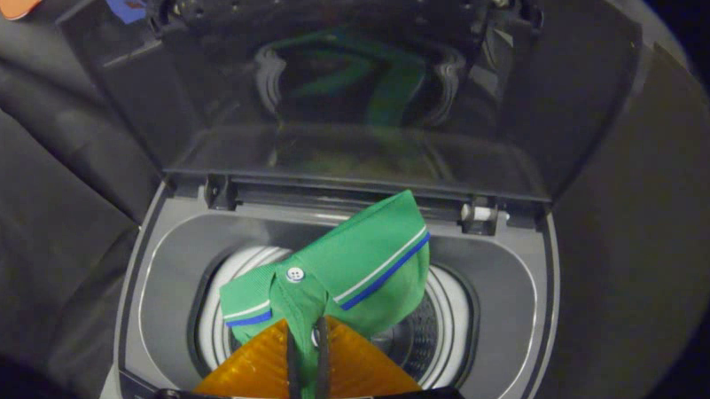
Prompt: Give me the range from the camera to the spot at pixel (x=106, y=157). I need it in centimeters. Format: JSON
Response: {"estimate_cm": 58.4}

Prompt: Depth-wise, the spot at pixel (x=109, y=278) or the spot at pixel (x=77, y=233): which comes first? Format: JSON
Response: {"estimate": "spot at pixel (x=77, y=233)"}

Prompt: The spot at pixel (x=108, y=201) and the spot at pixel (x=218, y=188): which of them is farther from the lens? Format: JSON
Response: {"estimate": "spot at pixel (x=108, y=201)"}

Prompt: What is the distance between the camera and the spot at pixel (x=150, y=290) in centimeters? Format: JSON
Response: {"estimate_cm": 17.2}

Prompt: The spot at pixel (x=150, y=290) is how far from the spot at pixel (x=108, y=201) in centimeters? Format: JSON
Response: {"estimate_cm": 85.5}

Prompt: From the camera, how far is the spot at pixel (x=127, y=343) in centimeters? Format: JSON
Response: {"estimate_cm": 14.6}

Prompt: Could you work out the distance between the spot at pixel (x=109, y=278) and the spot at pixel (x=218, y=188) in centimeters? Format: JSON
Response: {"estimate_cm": 115.5}

